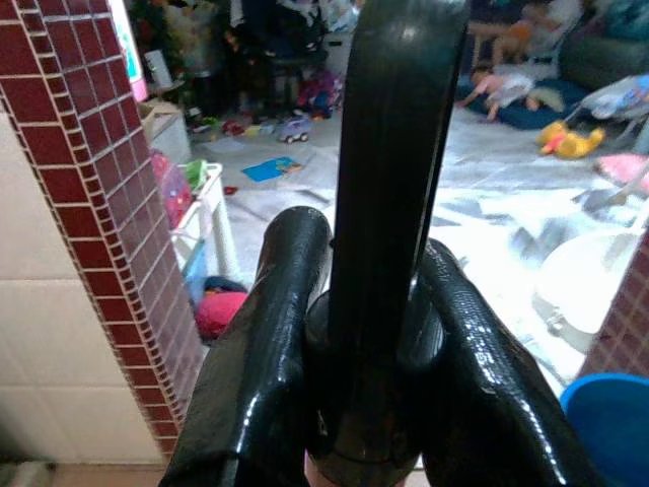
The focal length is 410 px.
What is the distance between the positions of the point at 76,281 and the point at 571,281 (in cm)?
121.7

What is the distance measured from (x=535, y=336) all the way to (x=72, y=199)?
1097 millimetres

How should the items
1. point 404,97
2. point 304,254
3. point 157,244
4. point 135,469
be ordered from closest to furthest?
point 404,97 < point 304,254 < point 157,244 < point 135,469

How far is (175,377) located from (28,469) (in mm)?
376

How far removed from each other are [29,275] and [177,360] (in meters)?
0.276

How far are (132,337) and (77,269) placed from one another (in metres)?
0.135

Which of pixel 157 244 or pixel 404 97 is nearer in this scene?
pixel 404 97

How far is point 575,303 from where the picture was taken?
110.2 centimetres

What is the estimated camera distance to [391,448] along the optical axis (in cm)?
6.9

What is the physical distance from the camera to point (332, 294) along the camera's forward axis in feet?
0.193

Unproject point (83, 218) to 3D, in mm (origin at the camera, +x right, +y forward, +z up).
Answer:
(-306, 512, 30)

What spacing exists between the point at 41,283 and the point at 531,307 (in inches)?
46.14

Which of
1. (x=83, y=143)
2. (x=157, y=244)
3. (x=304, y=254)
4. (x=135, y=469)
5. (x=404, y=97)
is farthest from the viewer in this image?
(x=135, y=469)

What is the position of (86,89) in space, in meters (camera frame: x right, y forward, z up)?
(-0.284, 0.480, 0.180)

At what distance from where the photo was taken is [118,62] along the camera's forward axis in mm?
556

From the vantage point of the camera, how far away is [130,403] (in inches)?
28.61

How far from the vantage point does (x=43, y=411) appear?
0.758 metres

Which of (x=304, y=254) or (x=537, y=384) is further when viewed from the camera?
(x=304, y=254)

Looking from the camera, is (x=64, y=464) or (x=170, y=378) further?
(x=64, y=464)

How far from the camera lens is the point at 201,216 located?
39.27 inches

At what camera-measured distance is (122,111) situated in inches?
22.09

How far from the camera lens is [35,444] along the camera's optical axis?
32.42 inches

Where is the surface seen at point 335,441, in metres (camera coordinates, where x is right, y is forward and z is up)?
(0.001, 0.069, -0.034)
